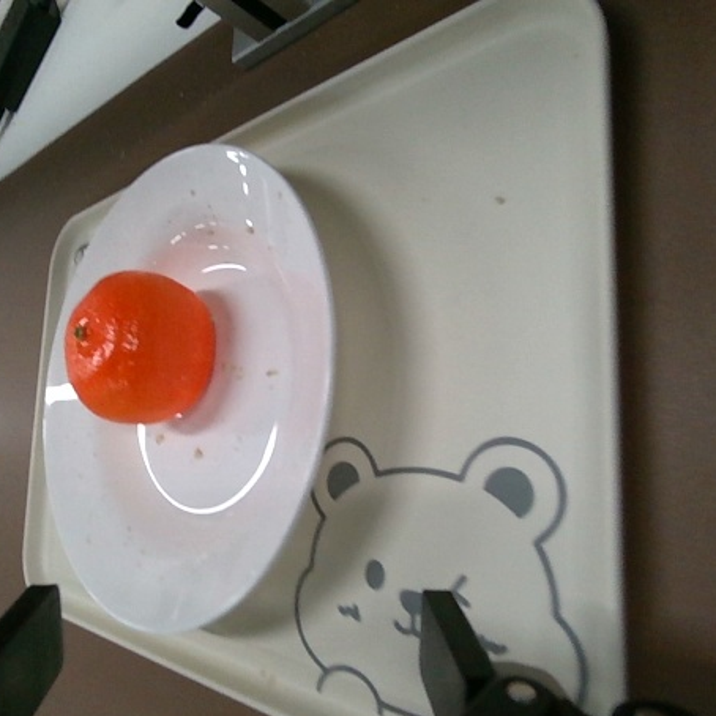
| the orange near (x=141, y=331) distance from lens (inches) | 11 |
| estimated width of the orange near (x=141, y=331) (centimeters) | 7 |
